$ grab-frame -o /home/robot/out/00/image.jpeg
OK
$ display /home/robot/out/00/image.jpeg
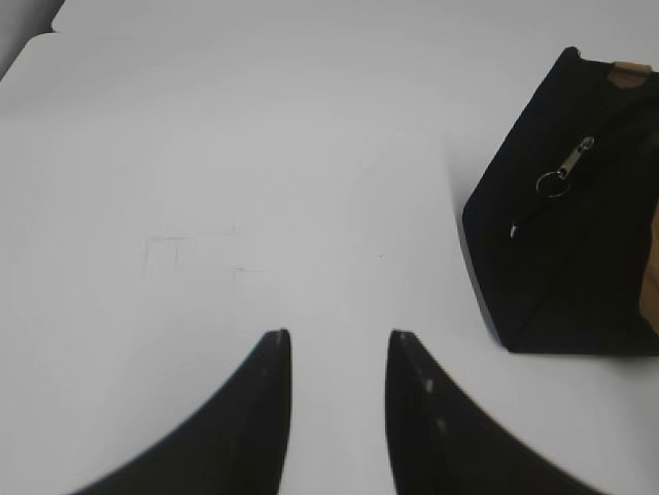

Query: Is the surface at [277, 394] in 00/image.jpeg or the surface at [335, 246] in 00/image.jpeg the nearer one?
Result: The surface at [277, 394] in 00/image.jpeg.
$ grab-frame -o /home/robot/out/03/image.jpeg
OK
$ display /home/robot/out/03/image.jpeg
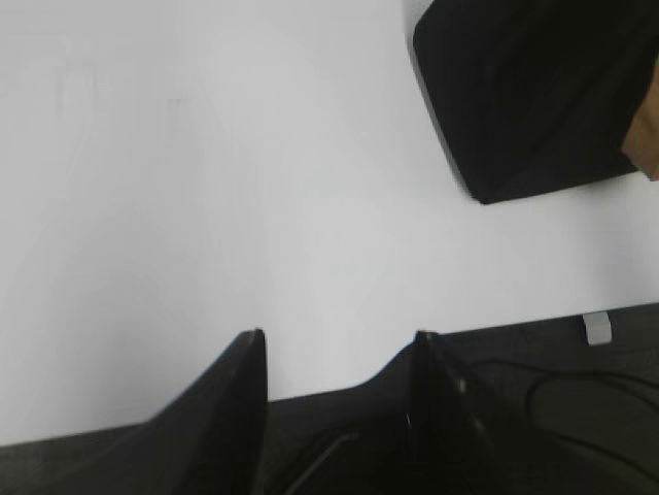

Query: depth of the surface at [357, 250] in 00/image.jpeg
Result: About 41.9 cm.
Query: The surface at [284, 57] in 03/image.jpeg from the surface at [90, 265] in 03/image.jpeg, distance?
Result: About 20.5 cm.
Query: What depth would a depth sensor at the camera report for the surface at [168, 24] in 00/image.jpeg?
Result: About 66.7 cm.
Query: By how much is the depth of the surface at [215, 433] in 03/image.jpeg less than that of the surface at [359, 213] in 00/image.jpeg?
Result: 37.2 cm.
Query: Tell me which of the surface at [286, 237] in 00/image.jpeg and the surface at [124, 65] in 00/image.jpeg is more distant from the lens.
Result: The surface at [124, 65] in 00/image.jpeg.
